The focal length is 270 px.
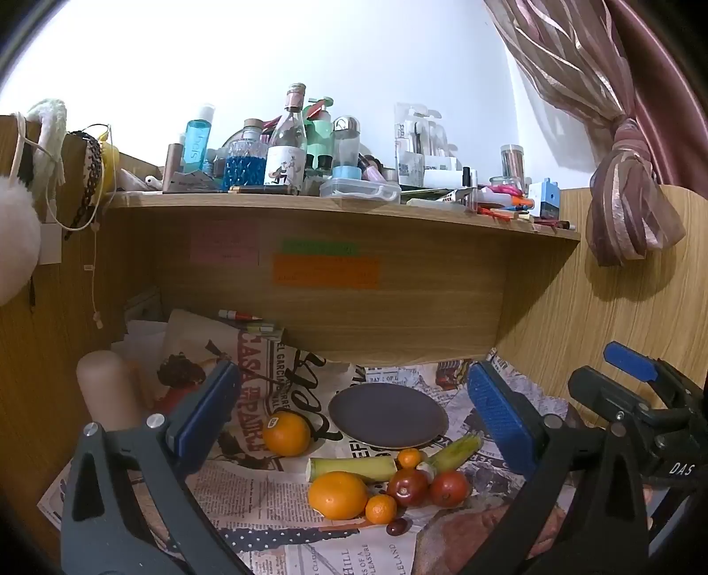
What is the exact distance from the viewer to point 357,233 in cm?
51.2

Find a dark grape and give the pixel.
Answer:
(397, 526)

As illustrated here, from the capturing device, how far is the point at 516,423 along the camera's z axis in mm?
66

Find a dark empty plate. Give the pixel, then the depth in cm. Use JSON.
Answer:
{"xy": [388, 415], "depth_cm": 42.9}

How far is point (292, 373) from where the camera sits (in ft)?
1.426

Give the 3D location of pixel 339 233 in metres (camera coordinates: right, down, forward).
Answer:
(-0.027, -0.097, 0.507)

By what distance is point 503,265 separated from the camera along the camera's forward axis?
0.571 meters

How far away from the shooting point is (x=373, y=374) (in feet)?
1.838

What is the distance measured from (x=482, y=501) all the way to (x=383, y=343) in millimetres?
380

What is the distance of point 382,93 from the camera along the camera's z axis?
1.563ft

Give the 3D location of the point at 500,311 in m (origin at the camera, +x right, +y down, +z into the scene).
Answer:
(0.356, 0.063, 0.592)

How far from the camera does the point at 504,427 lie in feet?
0.237

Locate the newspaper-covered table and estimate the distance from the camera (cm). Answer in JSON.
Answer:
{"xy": [248, 495], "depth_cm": 22.5}

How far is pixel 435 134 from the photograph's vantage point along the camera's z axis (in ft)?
1.501

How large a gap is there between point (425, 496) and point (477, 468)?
4.23 inches

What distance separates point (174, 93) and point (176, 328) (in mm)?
517

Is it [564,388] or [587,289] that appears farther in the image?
[564,388]

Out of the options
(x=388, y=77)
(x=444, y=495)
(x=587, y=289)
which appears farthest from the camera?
(x=388, y=77)

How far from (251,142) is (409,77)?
420mm

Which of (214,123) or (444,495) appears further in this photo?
(214,123)
